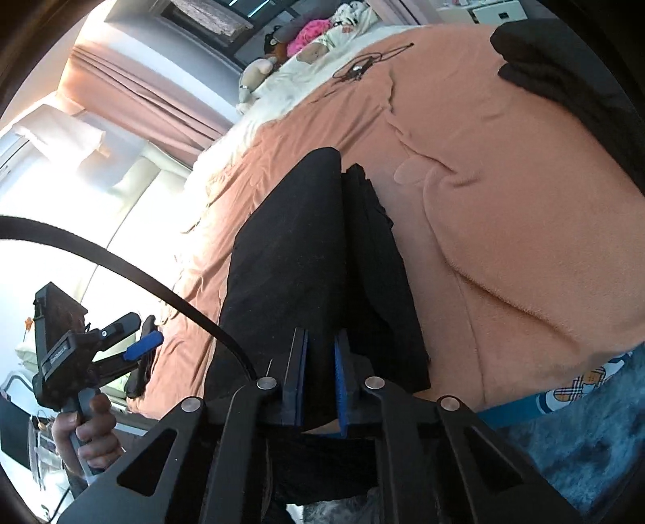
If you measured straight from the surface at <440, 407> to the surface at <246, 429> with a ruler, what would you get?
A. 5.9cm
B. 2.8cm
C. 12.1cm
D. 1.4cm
A.
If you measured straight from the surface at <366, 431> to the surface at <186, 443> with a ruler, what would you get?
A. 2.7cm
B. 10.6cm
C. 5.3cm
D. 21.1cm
C.
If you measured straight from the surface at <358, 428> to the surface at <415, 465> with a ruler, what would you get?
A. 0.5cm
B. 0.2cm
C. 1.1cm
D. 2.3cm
D.
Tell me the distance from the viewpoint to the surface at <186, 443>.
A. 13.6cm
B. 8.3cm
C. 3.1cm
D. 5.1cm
D.
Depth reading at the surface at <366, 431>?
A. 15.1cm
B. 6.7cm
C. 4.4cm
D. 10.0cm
B.
